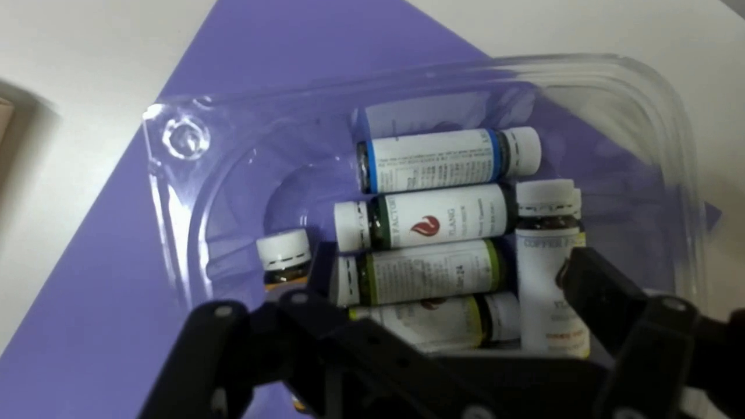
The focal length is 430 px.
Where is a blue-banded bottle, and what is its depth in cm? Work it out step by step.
Location: (436, 162)
Edges: (358, 168), (541, 149)
Apparent size = √((541 − 358)² + (168 − 149)²) = 184 px
Actual size ≈ 8.0 cm
Depth = focal length × actual size / apparent size = 430 × 8.0 / 184 = 18.7 cm
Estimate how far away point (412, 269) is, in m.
0.186
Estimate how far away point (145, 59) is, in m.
0.195
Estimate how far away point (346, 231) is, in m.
0.186
